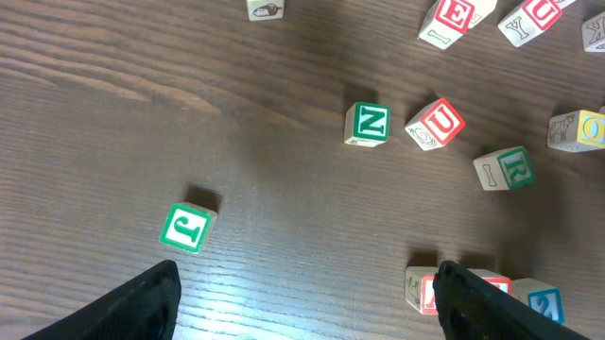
> Suppose the cube at (505, 170) is dragged straight away from the block at (192, 218). Which way does it move in the camera's view, right or left?
Right.
> Suppose the cube at (505, 170) got nudged directly toward the block at (192, 218). Would it move to the left or right in the image?
Left.
